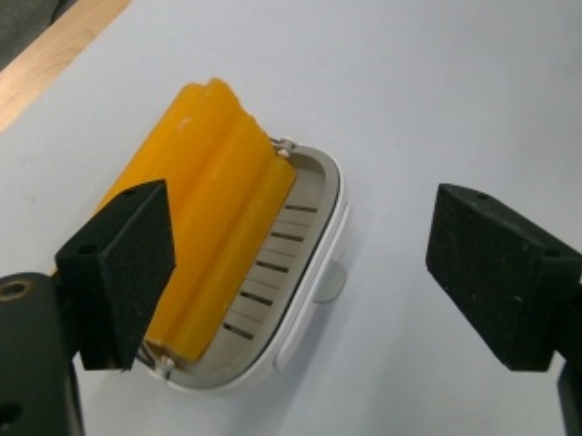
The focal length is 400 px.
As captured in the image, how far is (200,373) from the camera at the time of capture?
0.166 m

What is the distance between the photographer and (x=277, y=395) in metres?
0.206

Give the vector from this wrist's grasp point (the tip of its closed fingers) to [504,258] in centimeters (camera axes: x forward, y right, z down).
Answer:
(-3.0, 3.8, 0.6)

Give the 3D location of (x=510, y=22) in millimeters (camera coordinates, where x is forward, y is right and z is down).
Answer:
(311, 169, -152)

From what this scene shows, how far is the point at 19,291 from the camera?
71 mm

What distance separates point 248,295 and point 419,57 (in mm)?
221

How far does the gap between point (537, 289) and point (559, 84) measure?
280mm

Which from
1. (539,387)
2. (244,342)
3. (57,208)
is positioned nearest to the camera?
(244,342)

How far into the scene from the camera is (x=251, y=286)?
0.189 m

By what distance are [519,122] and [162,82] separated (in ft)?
0.822

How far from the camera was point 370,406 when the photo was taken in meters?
0.205

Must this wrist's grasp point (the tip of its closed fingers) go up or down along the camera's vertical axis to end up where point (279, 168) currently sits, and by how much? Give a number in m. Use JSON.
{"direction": "up", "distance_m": 0.029}

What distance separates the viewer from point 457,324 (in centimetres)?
22.2

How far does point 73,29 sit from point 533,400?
1.428 feet

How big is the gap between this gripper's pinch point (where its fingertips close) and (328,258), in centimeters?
9.1

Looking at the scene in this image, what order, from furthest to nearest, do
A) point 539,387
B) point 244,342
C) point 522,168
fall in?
point 522,168
point 539,387
point 244,342

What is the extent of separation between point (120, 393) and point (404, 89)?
0.860 ft

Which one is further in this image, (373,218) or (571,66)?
(571,66)

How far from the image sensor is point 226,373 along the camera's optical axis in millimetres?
164

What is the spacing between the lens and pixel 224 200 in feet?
0.635

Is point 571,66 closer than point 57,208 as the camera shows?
No

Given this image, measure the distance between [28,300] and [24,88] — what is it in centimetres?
32.9

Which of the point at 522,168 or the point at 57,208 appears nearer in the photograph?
the point at 57,208

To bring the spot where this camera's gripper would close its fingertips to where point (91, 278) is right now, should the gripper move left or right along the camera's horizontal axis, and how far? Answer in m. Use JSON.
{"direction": "left", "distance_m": 0.042}

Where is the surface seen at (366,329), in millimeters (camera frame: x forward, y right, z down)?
(220, 41, 62)

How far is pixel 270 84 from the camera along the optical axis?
0.283 m

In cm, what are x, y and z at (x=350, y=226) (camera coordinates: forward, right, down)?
(24.3, 3.6, 0.5)
